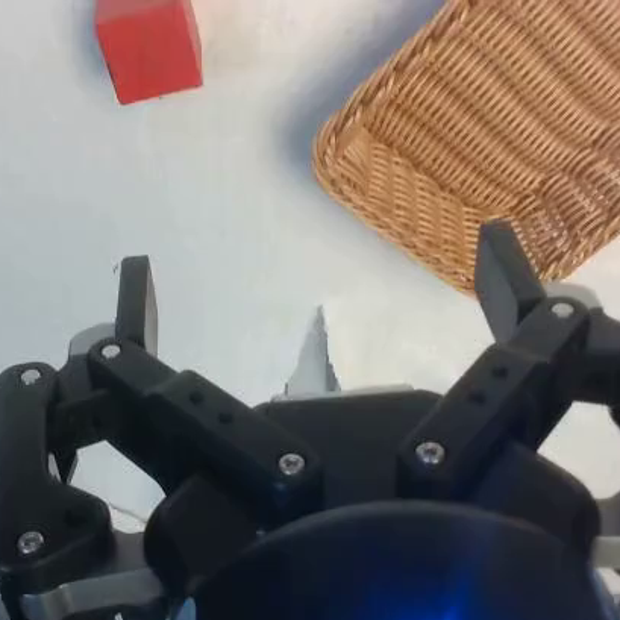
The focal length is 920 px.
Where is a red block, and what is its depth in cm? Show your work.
Pixel: (147, 37)
Endpoints: (103, 54), (196, 31)
Span in the image = sqrt((196 - 103)^2 + (54 - 31)^2) = 96 px
Physical span ≈ 5.2 cm
Distance from the camera = focal length * physical span / span in the image = 920 * 5.2 / 96 = 49.8 cm
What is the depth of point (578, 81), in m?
0.554
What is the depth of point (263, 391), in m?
0.761
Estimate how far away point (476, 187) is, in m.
0.606
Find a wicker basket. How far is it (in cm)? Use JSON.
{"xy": [519, 112], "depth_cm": 56.9}
